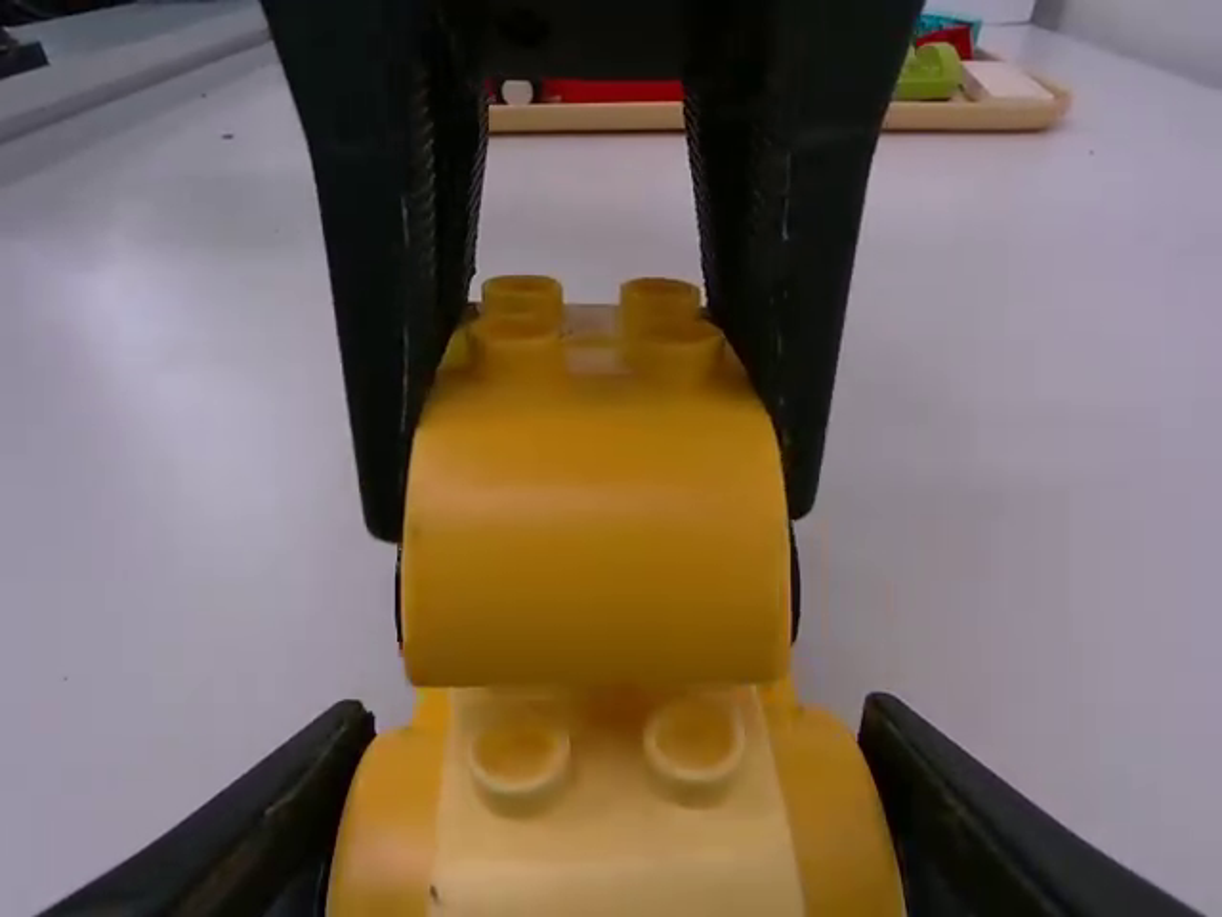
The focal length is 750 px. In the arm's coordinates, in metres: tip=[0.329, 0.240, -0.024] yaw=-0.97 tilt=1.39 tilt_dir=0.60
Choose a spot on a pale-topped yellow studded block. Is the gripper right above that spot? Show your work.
Pale-topped yellow studded block: at (611, 849)
Where the gripper would land: (618, 742)
Error right in the picture ≈ -0.001 m
Error up in the picture ≈ -0.022 m
Picture right, in the arm's axes = (cos(yaw), sin(yaw)) = (cos(-0.97), sin(-0.97)) = (0.565, -0.825)
Picture up, in the arm's axes = (-sin(yaw), cos(yaw)) = (0.825, 0.565)
Move = error right × picture right + error up × picture up = -0.001 × (0.565, -0.825) + (-0.022) × (0.825, 0.565) = (-0.019, -0.012) m
New position = tip + move = (0.329, 0.240) + (-0.019, -0.012) = (0.310, 0.228) m
Length of the move = √((-0.019)² + (-0.012)²) = 0.022 m
Lined up (within 0.02 m)? 0.022 ≥ 0.02, so no
